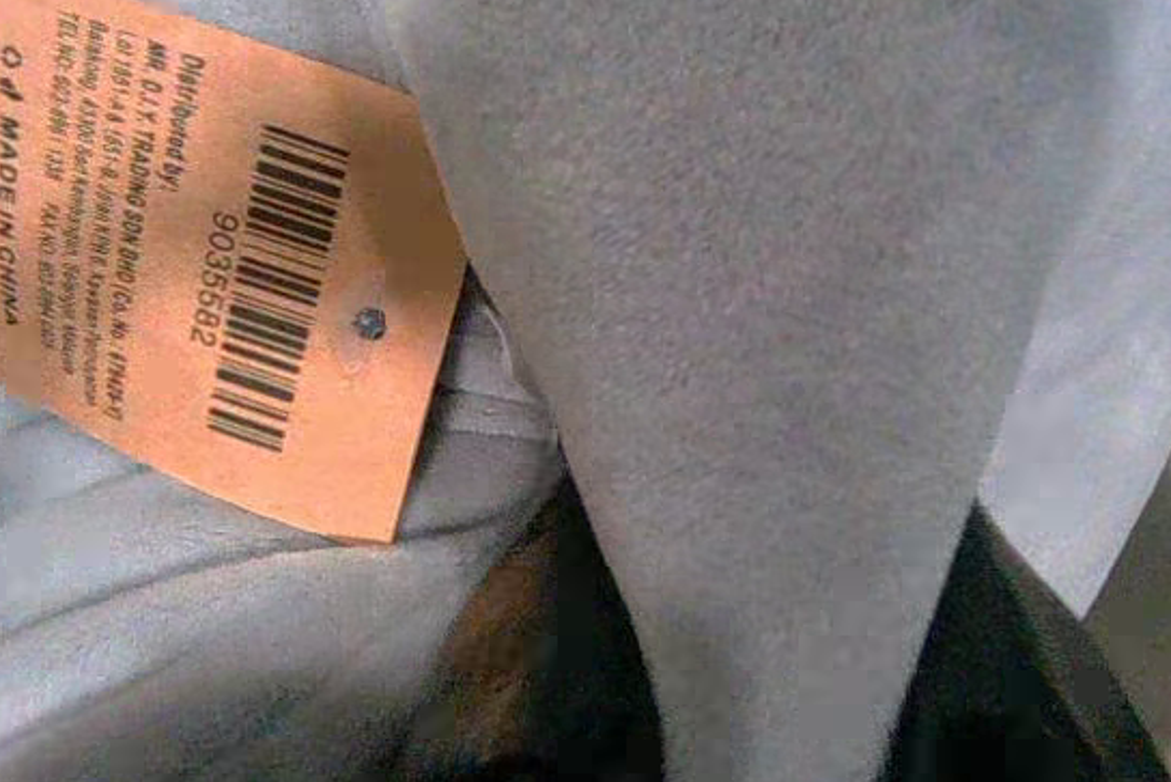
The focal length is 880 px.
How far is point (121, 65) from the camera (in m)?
0.082
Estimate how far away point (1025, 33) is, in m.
0.060
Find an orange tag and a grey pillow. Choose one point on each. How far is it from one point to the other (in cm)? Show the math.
Orange tag: pixel (231, 266), depth ≈ 8.4 cm
Grey pillow: pixel (788, 274), depth ≈ 5.6 cm
Difference across the image ≈ 5.0 cm
Depth difference = 8.4 - 5.6 = 2.8 cm
Distance = √(difference across the image² + depth difference²) = √(5.0² + 2.8²) = 5.7 cm
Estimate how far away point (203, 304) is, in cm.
8.5
